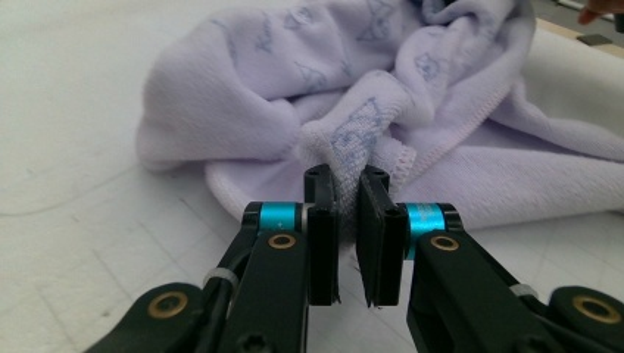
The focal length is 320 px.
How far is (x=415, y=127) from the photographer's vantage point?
168 millimetres

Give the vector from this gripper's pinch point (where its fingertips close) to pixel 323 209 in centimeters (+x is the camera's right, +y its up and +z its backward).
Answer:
(-0.8, -0.2, 3.3)

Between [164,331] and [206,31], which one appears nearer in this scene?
[164,331]

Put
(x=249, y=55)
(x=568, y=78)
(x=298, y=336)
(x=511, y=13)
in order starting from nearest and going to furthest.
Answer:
(x=298, y=336), (x=249, y=55), (x=511, y=13), (x=568, y=78)

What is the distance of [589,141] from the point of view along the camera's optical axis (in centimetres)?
19.3

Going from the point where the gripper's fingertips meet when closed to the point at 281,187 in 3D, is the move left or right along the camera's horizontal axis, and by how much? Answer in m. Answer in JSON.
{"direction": "left", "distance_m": 0.024}

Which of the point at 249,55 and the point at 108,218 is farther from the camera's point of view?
the point at 249,55

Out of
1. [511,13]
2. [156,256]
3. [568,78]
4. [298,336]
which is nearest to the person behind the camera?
[298,336]

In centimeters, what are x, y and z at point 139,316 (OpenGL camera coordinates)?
(-2.8, -2.3, -5.2)

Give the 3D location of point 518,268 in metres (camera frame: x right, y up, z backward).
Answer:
(0.095, -0.043, -0.145)

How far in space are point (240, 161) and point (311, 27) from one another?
9.5 centimetres

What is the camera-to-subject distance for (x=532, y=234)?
159 millimetres

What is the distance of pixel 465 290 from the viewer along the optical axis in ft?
0.185

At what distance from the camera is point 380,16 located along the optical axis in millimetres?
206

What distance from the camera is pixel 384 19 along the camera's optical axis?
8.17 inches

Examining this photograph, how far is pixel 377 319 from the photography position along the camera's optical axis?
0.121 m

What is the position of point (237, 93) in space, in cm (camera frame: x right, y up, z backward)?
(-3.0, 3.3, -12.9)

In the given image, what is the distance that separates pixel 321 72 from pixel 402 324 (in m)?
0.139

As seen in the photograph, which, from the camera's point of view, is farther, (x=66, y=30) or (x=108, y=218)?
(x=66, y=30)

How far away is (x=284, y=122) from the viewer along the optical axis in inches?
5.95

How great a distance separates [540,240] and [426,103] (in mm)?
89

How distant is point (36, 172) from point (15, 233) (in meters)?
0.033

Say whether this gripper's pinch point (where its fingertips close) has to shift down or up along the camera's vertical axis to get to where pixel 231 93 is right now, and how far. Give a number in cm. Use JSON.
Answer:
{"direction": "up", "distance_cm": 3.9}

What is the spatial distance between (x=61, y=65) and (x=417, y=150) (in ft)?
0.743

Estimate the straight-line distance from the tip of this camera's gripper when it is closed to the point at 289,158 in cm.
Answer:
5.4

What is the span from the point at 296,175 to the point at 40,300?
0.356ft

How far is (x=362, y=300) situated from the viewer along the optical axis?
126 millimetres
